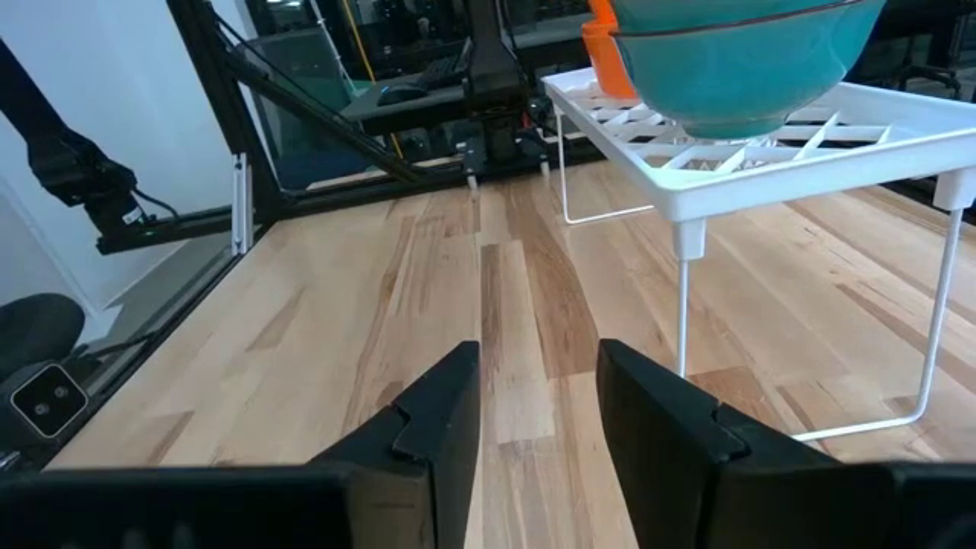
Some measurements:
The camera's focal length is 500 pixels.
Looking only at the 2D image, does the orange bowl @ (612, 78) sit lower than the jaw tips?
no
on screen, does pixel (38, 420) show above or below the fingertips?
below
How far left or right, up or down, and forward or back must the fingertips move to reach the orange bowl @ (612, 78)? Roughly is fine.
right by 8 cm, then up by 6 cm, then forward by 31 cm
